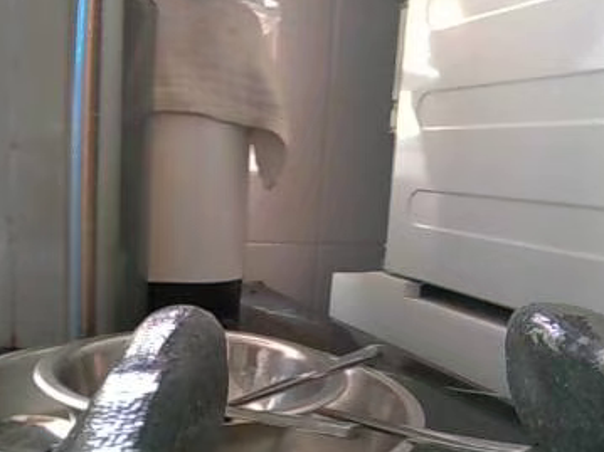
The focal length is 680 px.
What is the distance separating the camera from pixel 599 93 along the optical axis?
437 millimetres

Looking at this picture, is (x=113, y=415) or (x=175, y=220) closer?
(x=113, y=415)

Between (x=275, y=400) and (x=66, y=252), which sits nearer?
(x=275, y=400)

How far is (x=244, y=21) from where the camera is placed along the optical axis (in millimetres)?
572

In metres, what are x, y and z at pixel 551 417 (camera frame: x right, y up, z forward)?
(0.032, -0.025, 0.086)

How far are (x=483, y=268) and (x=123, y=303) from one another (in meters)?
0.270

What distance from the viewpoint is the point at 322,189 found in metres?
0.792

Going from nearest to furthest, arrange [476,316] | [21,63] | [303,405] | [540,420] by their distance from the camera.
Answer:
[540,420] → [303,405] → [21,63] → [476,316]

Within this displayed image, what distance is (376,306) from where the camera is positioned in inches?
24.96

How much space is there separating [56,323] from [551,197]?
13.18 inches

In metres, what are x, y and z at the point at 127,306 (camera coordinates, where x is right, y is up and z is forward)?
(-0.115, -0.053, 0.437)

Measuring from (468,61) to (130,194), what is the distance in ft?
0.965

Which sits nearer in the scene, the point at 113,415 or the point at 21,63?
the point at 113,415

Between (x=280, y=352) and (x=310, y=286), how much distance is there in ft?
1.560

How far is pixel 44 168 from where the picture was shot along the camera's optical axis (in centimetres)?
39.4

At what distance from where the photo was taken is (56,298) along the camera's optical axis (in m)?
0.399

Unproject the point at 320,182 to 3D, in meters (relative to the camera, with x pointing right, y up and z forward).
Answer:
(0.021, 0.051, 0.790)

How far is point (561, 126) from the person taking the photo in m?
0.461

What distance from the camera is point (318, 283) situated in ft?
2.622

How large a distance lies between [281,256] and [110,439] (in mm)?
715

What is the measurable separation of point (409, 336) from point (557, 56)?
10.00 inches

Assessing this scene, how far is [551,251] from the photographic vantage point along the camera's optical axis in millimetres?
459

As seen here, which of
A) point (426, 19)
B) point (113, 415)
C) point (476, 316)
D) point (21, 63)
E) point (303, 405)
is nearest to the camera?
point (113, 415)
